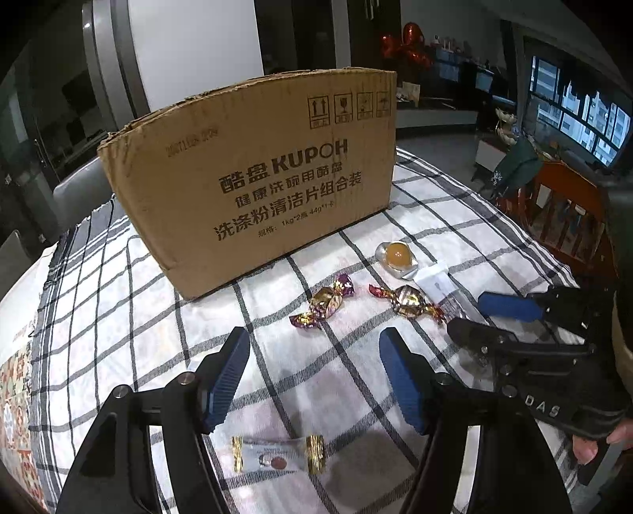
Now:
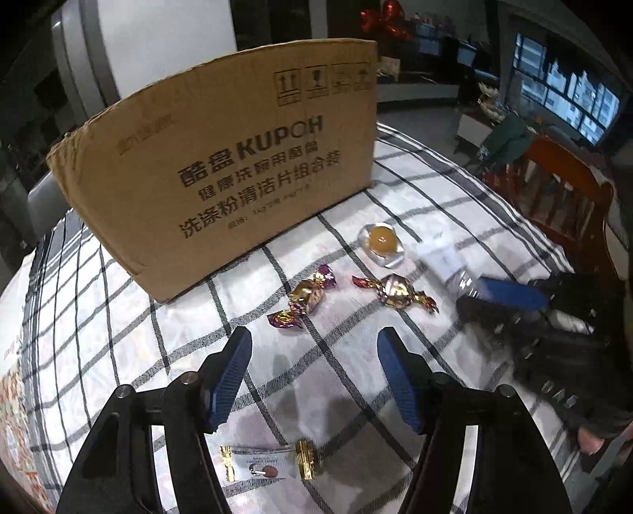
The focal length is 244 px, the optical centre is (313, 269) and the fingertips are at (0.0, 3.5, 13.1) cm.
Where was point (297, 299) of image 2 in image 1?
[318, 303]
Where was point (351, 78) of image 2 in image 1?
[374, 106]
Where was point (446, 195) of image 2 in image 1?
[459, 217]
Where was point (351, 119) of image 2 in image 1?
[373, 144]
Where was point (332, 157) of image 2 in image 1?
[355, 178]
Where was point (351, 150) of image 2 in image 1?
[372, 172]
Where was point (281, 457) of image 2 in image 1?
[291, 449]
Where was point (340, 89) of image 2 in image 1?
[363, 116]
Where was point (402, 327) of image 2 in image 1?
[412, 334]
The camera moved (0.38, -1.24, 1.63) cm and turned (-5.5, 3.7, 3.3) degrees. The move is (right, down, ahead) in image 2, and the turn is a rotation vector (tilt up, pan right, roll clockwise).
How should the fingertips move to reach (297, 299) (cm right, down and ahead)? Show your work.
Same point in image 1: (318, 303)
Lens distortion: small
With the camera's turn undone = (318, 303) rotated by (5.5, -3.7, -3.3) degrees = (304, 279)
Parallax in y = 279 - 299 = -20 px
Pixels from centre = 279 - 269 = 10 px
Depth = (focal length * move down - pixels from centre * move ahead) / parallax = (244 * (-1.24) - 10 * 1.63) / (-20) = (-302.56 - 16.3) / (-20) = -318.86 / (-20) = 15.9 cm
Right of the camera = (x - centre x) * depth / focal length = (297 - 313) * 15.9 / 244 = -1.0 cm
Down from the camera = (y - centre y) * depth / focal length = (299 - 269) * 15.9 / 244 = 2.0 cm
Offset = (right, down, depth) - fingertips = (-1.0, 2.0, 15.9) - (0.0, 3.5, 13.1) = (-1.0, -1.5, 2.8) cm
Between the fingers? no
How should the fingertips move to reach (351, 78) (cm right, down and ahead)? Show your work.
Same point in image 1: (374, 106)
Lens distortion: too large to triangulate
Estimated depth: about 13.5 cm
Right of the camera: about 2.8 cm
Down from the camera: about -13.8 cm
Offset = (right, down, depth) - fingertips = (2.8, -13.8, 13.5) - (0.0, 3.5, 13.1) = (2.8, -17.3, 0.4) cm
Between the fingers? no
